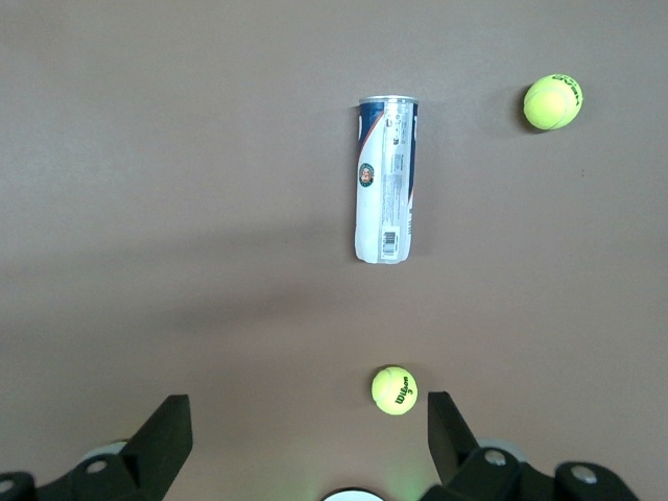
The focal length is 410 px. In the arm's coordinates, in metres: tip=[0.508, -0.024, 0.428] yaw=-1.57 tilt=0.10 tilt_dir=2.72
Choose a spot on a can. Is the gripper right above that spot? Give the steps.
Can: pixel (388, 117)
Going straight down, the gripper lands at: (338, 230)
Error right in the image ≈ 0.063 m
Error up in the image ≈ 0.150 m
Image right, in the arm's axes = (cos(yaw), sin(yaw)) = (cos(-1.57), sin(-1.57)) = (0.001, -1.000)
Image up, in the arm's axes = (-sin(yaw), cos(yaw)) = (1.000, 0.001)
Move = error right · image right + error up · image up = 0.063 · (0.001, -1.000) + 0.150 · (1.000, 0.001) = (0.150, -0.063) m
New position = tip + move = (0.508, -0.024) + (0.150, -0.063) = (0.658, -0.087) m
Distance to move = √(0.150² + (-0.063)²) = 0.163 m
Lined up (within 0.02 m)? 0.163 ≥ 0.02, so no
